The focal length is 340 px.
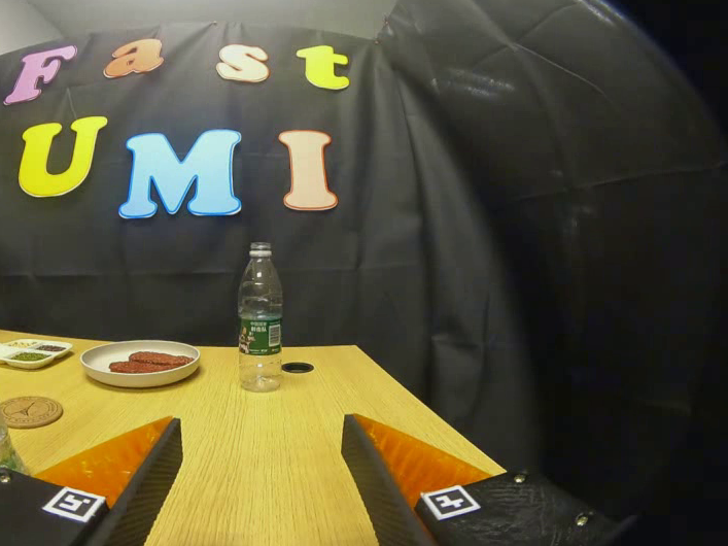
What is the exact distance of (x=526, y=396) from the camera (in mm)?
661

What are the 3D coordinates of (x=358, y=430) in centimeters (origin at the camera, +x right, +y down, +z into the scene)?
(0.2, 7.6, 13.1)

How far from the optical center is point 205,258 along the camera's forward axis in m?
0.84

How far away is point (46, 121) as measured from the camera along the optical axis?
647 millimetres

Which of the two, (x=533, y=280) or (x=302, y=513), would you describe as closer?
(x=302, y=513)

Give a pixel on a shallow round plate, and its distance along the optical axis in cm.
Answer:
(140, 364), 42.2 cm

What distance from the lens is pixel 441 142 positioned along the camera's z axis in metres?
0.89

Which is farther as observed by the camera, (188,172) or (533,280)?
(188,172)

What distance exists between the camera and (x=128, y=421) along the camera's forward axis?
0.27 metres

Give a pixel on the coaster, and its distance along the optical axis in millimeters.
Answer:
(32, 411), 207 millimeters

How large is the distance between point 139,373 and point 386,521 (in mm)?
461

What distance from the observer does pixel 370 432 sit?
13.0cm

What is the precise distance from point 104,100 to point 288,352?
1094mm

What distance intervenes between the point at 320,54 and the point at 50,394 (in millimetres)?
1379

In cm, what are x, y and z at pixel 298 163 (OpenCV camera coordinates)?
(-17.9, -37.6, 94.6)

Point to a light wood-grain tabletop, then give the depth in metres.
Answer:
(260,513), 0.164 metres

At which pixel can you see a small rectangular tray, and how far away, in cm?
(29, 352), 36.0 cm

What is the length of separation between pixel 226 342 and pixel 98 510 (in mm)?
883

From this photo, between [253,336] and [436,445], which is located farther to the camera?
[253,336]

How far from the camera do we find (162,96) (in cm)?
80.4

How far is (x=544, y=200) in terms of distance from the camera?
2.182 ft
